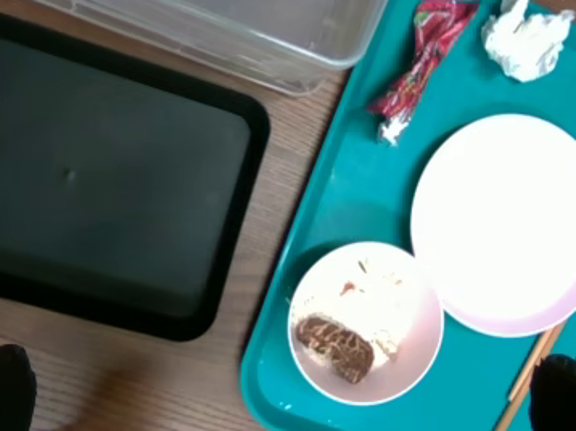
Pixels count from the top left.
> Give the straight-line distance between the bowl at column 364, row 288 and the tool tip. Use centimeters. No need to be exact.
33 centimeters
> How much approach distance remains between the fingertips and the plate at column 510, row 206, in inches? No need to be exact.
13 inches
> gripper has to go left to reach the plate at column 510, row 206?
no
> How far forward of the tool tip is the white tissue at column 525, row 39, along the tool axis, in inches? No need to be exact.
15 inches
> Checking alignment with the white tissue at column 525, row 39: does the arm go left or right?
right
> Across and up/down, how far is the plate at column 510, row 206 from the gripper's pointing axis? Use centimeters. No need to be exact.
20 centimeters right; 14 centimeters down
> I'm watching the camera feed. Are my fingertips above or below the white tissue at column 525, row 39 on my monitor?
below
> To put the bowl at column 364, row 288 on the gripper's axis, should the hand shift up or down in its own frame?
down
